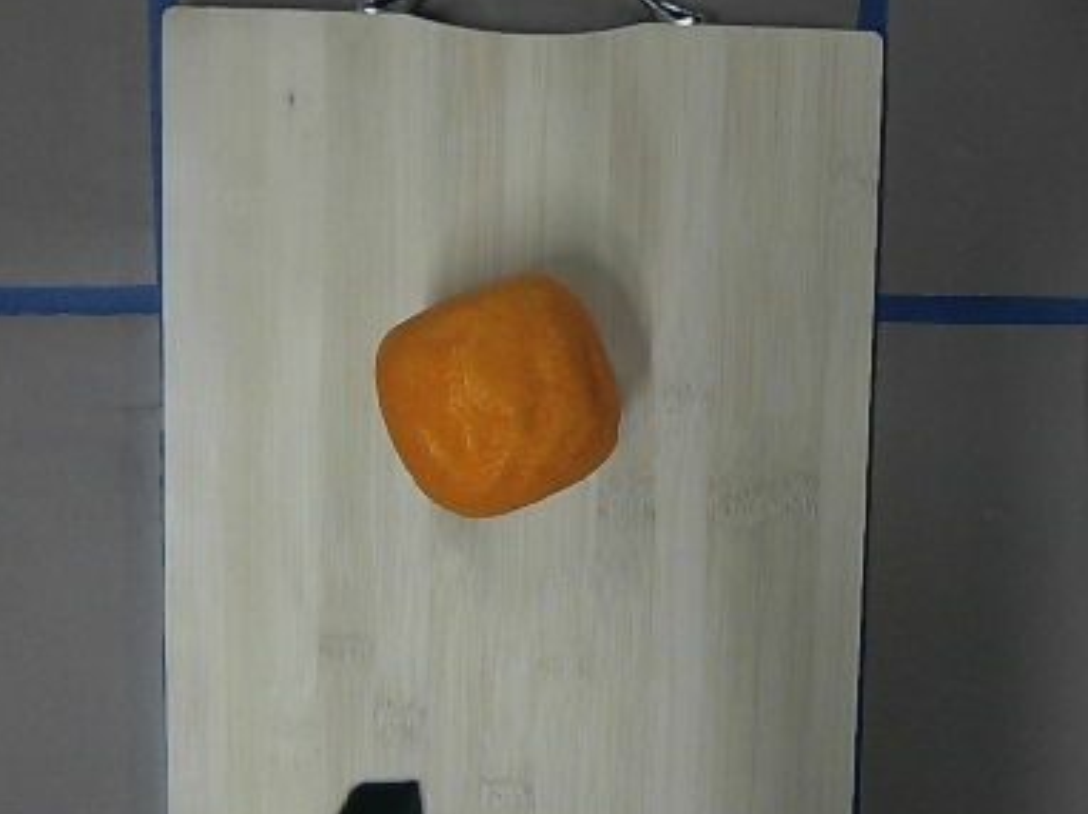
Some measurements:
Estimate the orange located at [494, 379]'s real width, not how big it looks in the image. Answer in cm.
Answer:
7.0
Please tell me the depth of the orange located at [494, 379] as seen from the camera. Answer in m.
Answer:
0.388
